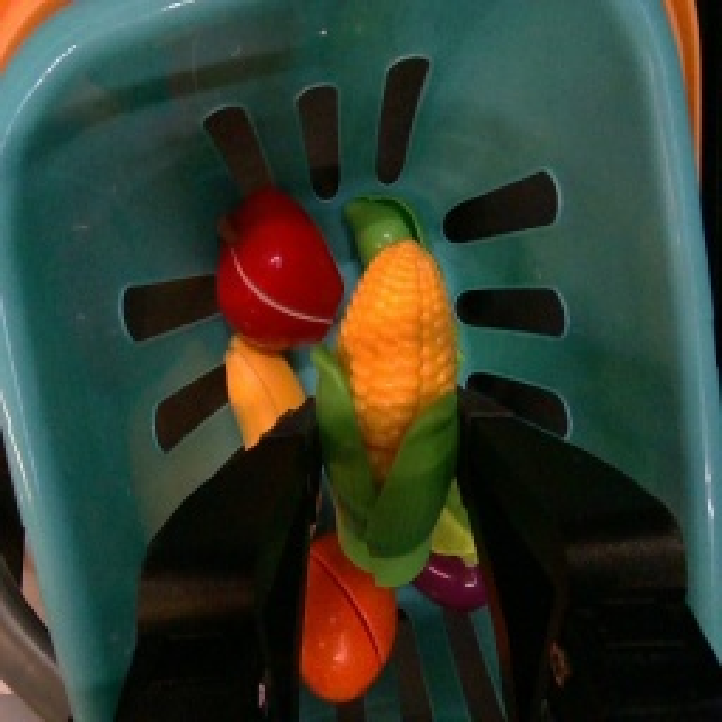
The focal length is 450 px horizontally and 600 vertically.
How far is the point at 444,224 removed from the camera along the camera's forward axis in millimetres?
219

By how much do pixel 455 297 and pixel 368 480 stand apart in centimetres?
14.1

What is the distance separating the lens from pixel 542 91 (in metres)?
0.136

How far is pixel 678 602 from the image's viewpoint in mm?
72

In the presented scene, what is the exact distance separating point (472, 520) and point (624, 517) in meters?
0.050

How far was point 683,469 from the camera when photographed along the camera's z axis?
0.127 meters

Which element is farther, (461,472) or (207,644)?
(461,472)

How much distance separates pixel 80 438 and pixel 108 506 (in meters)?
0.018

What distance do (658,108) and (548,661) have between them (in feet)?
0.337

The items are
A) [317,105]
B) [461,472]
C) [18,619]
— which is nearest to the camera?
[461,472]

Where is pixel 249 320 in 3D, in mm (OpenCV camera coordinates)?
(-45, -16, 181)

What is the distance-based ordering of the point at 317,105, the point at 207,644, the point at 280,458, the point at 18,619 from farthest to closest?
the point at 18,619, the point at 317,105, the point at 280,458, the point at 207,644

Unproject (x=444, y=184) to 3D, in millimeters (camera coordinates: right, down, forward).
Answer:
(38, -65, 205)

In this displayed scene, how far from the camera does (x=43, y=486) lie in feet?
0.346

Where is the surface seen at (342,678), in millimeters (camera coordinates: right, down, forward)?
(-8, 104, 199)

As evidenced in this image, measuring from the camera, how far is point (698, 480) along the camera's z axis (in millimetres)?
124

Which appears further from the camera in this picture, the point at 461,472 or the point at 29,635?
the point at 29,635

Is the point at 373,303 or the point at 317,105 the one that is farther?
the point at 317,105

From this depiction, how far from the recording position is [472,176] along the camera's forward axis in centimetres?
19.0

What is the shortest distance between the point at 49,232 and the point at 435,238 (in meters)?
0.162

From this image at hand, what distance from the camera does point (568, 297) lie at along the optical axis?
0.541 ft

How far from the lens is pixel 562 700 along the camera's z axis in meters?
0.077
